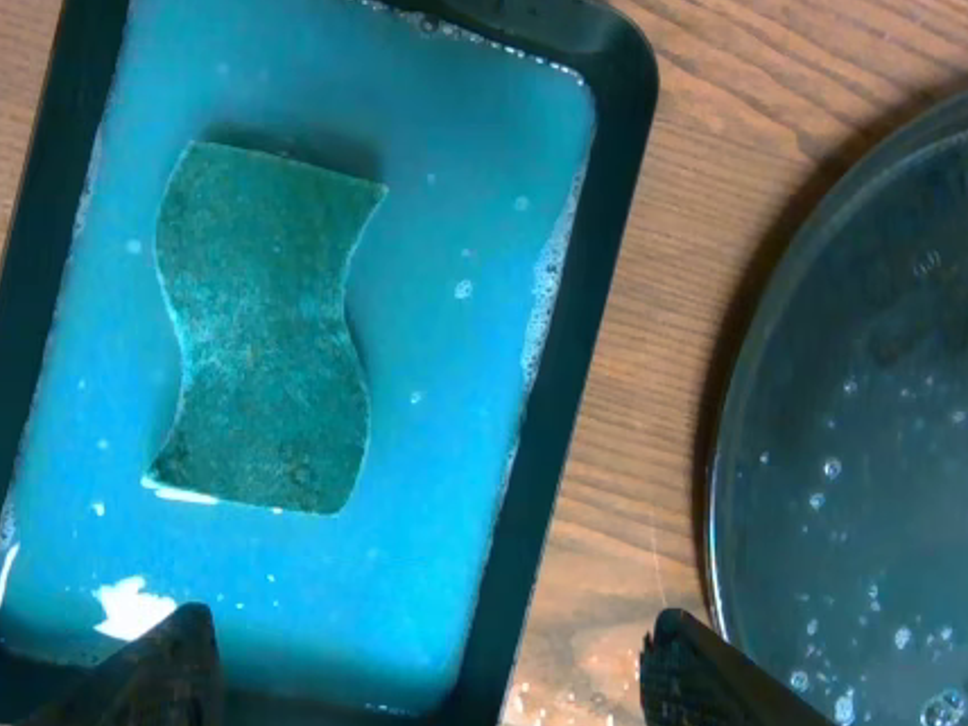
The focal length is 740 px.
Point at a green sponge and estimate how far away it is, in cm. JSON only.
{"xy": [265, 326], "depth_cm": 24.4}
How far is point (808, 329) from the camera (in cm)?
30.5
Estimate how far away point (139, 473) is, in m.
0.258
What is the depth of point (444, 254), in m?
0.276
